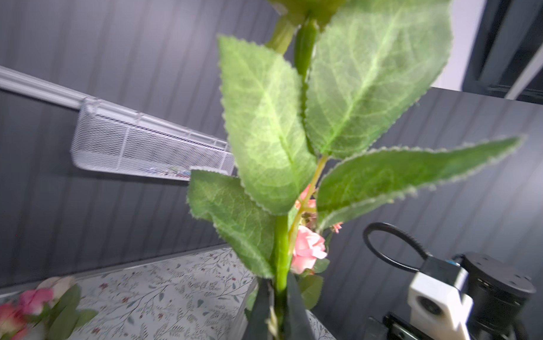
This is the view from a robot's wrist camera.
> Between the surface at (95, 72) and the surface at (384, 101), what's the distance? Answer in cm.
61.8
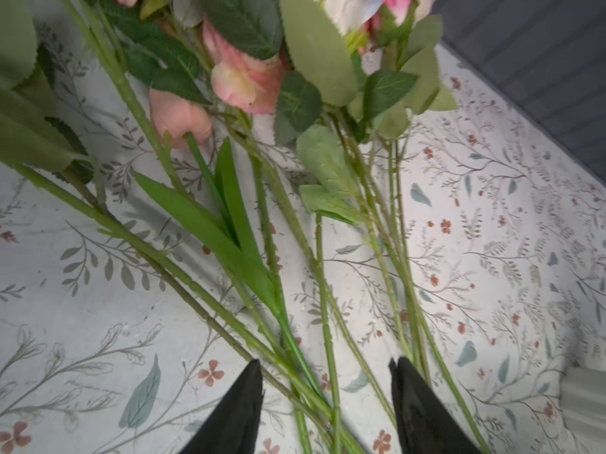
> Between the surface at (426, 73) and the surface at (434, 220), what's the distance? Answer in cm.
13.7
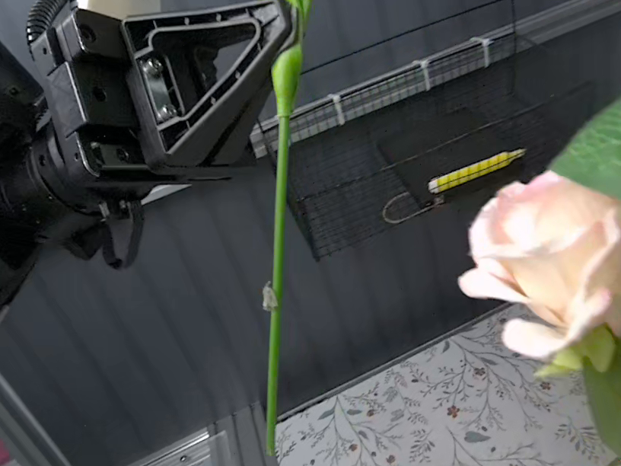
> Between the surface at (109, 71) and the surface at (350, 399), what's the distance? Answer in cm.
60.8
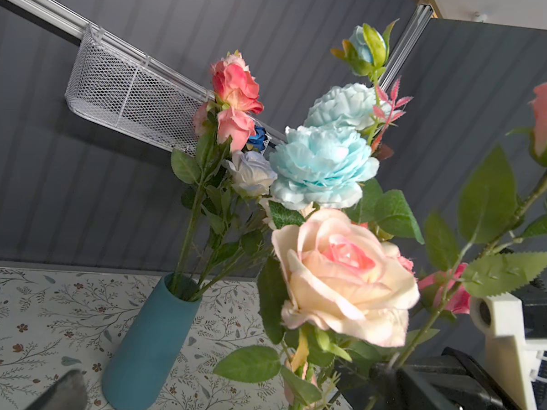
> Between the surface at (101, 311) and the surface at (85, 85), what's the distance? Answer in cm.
41.6
